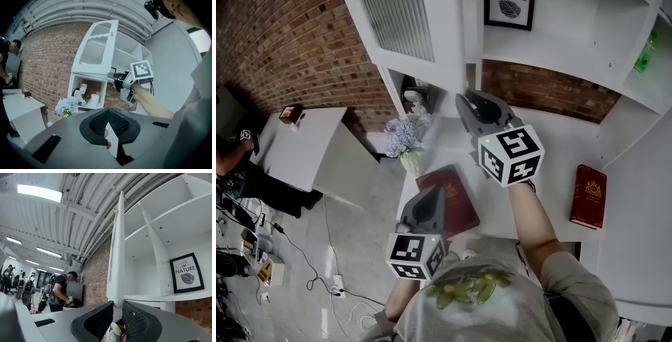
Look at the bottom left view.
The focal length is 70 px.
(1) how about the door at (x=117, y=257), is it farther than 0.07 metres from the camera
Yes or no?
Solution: Yes.
